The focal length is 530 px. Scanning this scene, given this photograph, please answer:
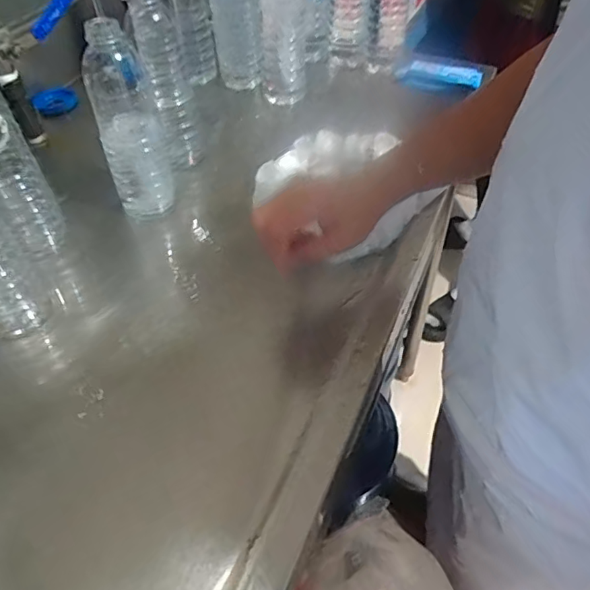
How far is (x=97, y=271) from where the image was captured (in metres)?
0.56

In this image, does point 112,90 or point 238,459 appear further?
point 112,90

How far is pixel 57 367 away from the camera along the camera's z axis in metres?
0.49

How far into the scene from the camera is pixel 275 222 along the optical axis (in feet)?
1.40

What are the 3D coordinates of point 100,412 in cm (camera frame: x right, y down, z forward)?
(-16.7, 10.1, 46.9)

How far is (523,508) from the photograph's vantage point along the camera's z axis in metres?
0.41

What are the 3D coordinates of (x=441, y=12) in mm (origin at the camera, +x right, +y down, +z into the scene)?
(389, -751, 1357)

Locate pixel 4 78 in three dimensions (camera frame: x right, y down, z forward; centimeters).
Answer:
(-34.8, -26.0, 64.4)

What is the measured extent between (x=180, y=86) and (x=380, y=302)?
1.510 ft

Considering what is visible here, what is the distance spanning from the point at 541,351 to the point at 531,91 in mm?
168

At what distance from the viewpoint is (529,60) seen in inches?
17.58

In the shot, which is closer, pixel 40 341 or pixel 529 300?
pixel 529 300

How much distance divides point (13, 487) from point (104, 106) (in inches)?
13.97

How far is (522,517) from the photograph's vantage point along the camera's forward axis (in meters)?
0.43

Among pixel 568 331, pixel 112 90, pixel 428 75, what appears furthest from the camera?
pixel 428 75

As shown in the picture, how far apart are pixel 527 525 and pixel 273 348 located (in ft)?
0.85

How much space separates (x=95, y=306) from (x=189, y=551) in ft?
0.84

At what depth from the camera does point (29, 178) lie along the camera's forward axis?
52.8cm

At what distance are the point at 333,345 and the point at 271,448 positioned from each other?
11.9cm

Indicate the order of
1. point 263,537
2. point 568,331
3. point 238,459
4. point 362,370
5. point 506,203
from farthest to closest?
point 362,370 → point 238,459 → point 263,537 → point 506,203 → point 568,331

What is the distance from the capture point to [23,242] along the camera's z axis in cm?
56.5

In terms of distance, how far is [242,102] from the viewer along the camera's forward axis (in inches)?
30.33

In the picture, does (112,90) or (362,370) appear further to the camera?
(112,90)
